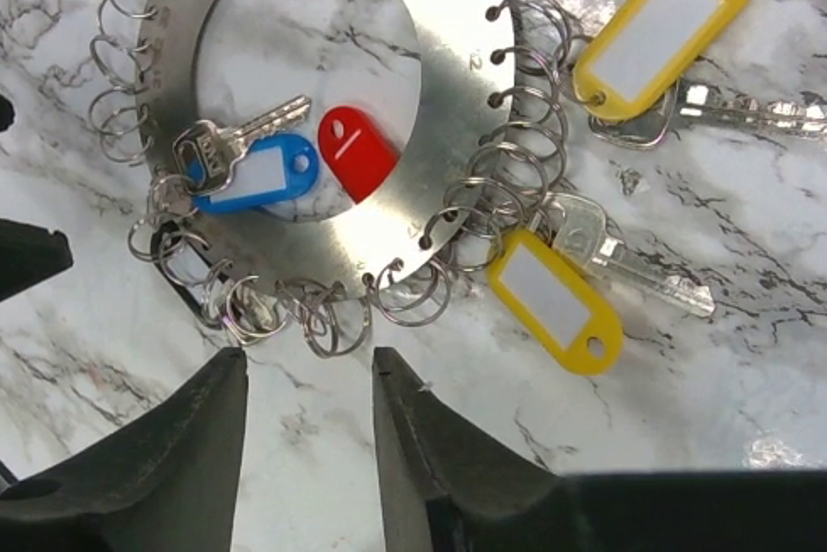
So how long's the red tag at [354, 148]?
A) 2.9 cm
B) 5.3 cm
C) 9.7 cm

A

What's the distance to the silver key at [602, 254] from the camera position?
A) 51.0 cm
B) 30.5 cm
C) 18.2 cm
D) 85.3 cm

C

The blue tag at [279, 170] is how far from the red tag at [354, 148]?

2.8 cm

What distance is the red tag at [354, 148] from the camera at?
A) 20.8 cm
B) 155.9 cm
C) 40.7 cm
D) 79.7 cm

A

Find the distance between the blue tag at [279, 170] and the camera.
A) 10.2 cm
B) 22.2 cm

B

